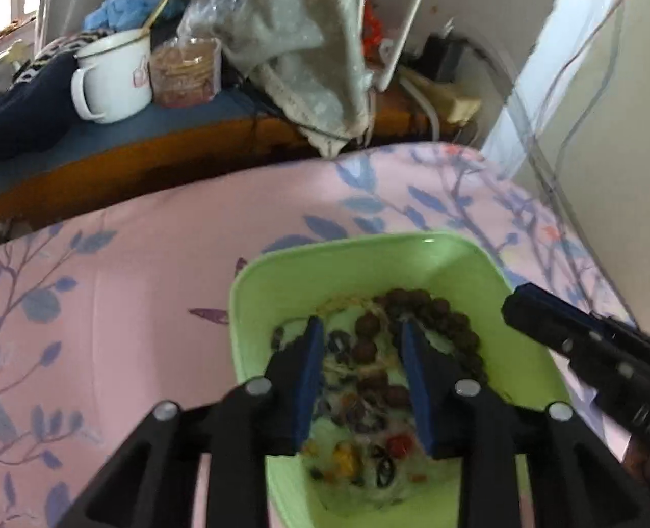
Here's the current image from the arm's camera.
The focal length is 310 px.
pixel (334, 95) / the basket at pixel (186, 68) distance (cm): 15.6
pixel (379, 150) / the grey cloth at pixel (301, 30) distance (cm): 15.9
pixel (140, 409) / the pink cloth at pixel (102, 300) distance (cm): 8.9
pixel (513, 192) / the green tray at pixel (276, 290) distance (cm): 34.1
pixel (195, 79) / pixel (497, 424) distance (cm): 35.3
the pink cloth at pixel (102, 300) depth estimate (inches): 7.6
